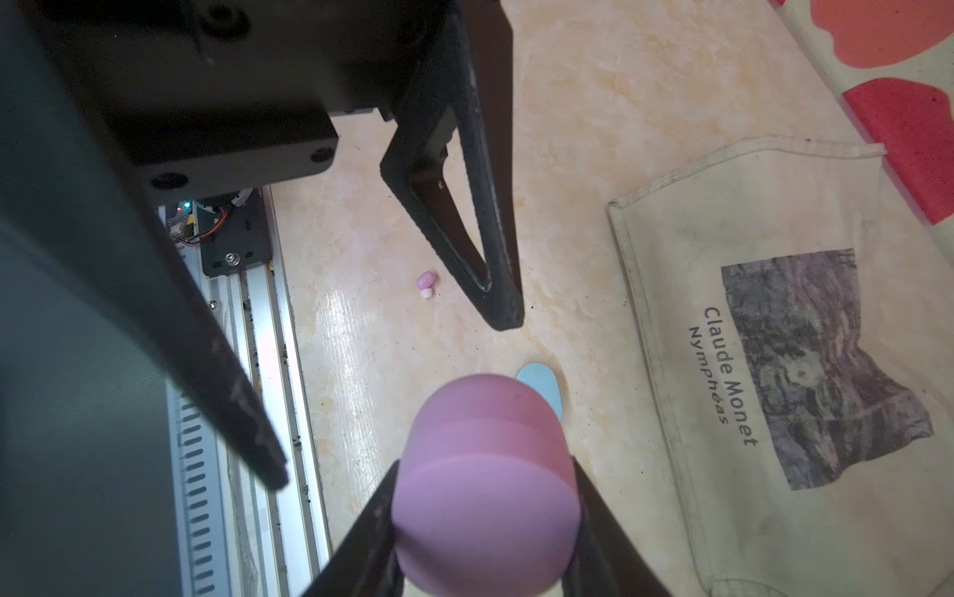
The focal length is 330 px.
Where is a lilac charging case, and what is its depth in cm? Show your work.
Location: (485, 508)
Edges: (396, 485), (576, 485)
Apparent size = 576 - 396 = 180 px
Actual size: about 3.8 cm
Depth = focal length * actual size / apparent size = 330 * 3.8 / 180 = 7.0 cm
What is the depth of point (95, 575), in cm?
29.9
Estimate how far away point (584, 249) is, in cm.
37.8
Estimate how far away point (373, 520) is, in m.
0.074
